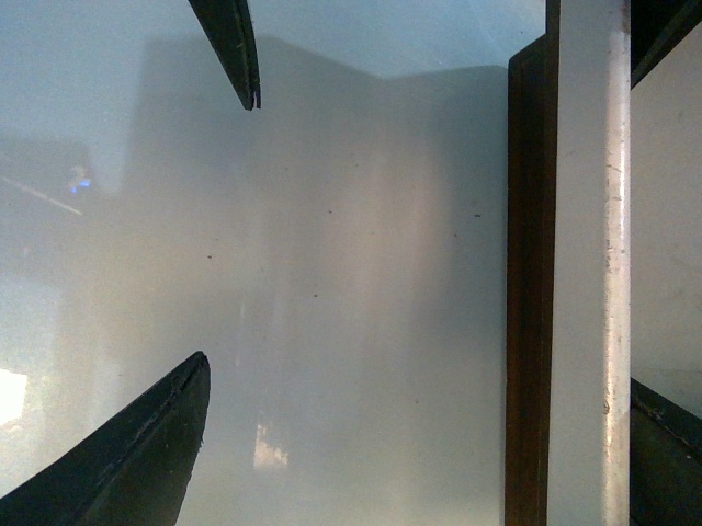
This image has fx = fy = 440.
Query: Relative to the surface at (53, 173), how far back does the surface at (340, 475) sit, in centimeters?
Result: ~3.4cm.
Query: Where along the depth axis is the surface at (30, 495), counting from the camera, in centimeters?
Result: ~6.2cm.
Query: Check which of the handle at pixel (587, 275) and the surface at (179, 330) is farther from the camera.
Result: The surface at (179, 330).
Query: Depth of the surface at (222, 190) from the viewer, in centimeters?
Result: ~22.3cm.
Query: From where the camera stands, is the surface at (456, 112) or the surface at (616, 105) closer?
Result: The surface at (616, 105).
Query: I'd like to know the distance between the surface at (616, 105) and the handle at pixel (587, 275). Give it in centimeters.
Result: ~3.2cm.
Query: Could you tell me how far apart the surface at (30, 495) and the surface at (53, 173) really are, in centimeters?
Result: ~17.3cm.
